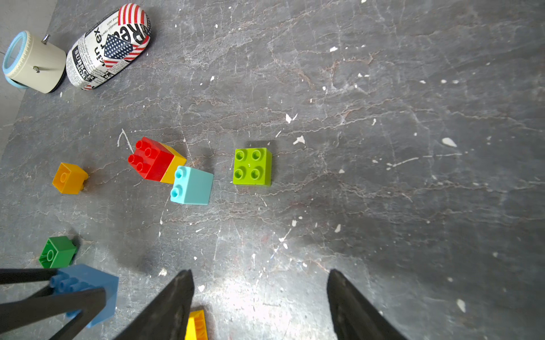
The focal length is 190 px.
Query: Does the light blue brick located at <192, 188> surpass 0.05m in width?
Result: nope
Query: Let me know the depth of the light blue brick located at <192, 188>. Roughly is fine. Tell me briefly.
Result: In camera coordinates, the light blue brick located at <192, 188> has a depth of 18cm.
